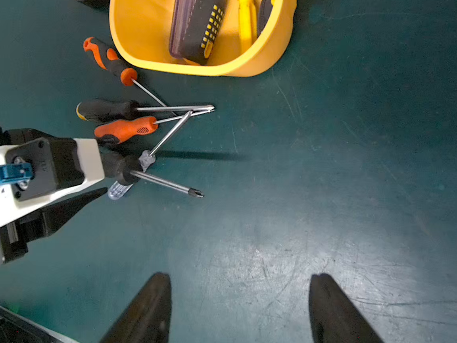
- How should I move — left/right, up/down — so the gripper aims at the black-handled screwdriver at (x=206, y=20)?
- 2.3 cm left, 7.0 cm up
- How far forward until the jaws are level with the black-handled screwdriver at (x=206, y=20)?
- 20.8 cm
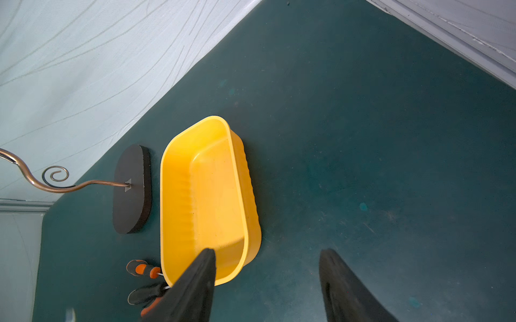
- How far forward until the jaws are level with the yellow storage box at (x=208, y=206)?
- 21.4 cm
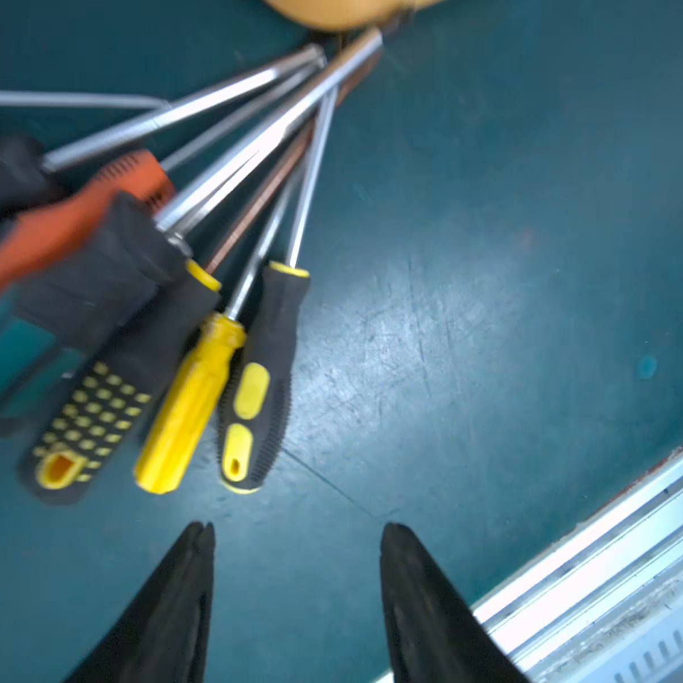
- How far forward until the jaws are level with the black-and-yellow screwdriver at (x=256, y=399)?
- 5.1 cm
